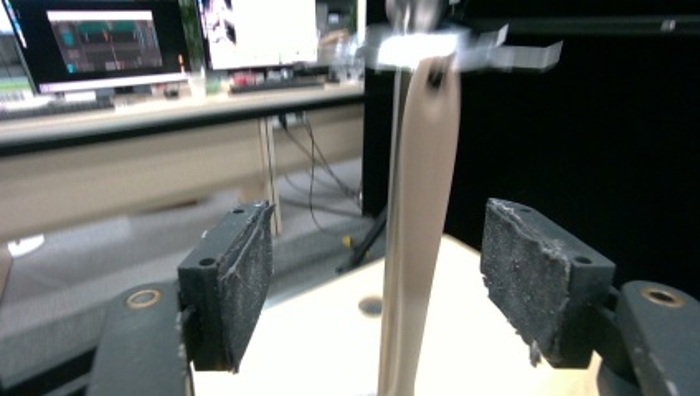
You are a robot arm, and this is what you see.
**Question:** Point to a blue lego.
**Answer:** I can't find the blue lego in this picture.

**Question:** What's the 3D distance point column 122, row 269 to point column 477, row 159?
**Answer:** Approx. 175 cm.

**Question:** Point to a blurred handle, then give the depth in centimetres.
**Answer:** column 416, row 205, 18 cm

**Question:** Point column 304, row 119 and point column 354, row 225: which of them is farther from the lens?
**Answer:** Point column 354, row 225.

